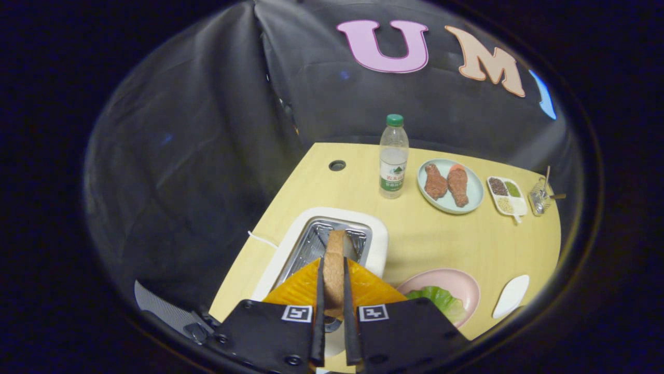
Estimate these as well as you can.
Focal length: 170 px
the white toaster located at 374,234 or pixel 413,278 nearer to camera
1: the white toaster located at 374,234
2: pixel 413,278
1
how far away is the pink plate located at 461,283 from the wooden table located at 441,244
1: 0.065 metres
2: 0.119 metres
3: 0.218 metres
4: 0.400 metres
2
Please estimate how far pixel 357,100 lies from pixel 411,129.
1: 0.678 metres
2: 0.415 metres
3: 0.254 metres
3
Seen from the camera, which is farther off, the pink plate located at 461,283 or the wooden table located at 441,244?
1: the pink plate
2: the wooden table
2
How much more distant than pixel 359,185 is pixel 357,100?
1: 0.143 metres
2: 0.240 metres
3: 0.086 metres
3
